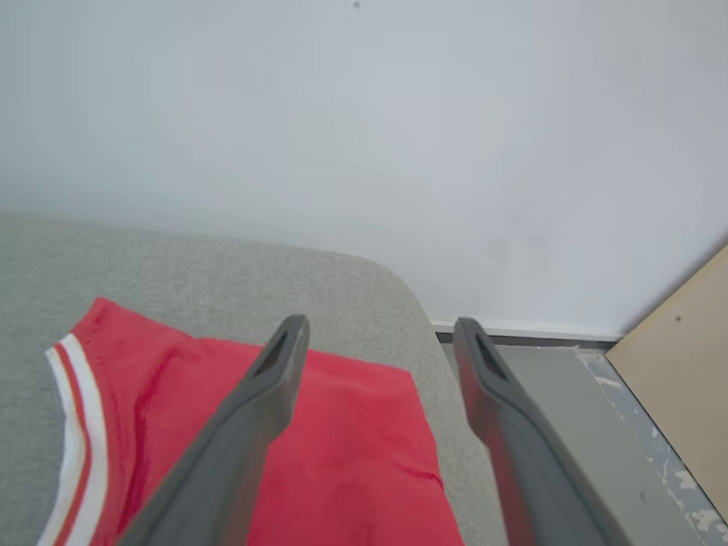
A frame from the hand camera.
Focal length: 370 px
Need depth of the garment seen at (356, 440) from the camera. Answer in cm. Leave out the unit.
23.0

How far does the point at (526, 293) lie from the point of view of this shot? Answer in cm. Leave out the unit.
77.2

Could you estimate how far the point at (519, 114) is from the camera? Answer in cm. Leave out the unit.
49.0

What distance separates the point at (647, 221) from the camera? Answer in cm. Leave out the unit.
68.5

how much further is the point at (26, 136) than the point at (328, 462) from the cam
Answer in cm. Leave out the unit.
19.0

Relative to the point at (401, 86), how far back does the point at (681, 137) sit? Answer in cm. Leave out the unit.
12.4

